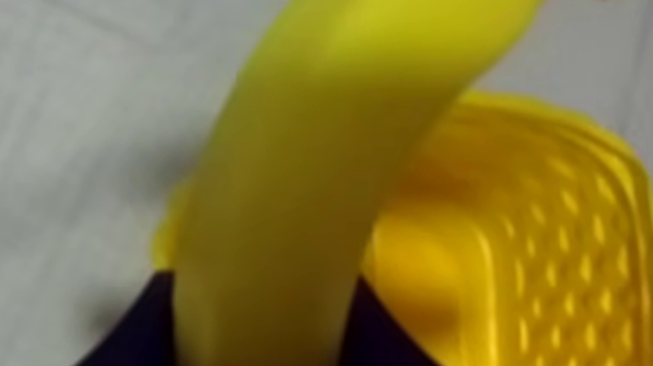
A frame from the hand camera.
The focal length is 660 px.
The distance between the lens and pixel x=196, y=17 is 31cm.
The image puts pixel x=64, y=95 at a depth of 29cm.
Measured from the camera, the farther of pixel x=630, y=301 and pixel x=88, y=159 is pixel x=88, y=159.
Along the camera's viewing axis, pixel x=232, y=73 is 31cm out.
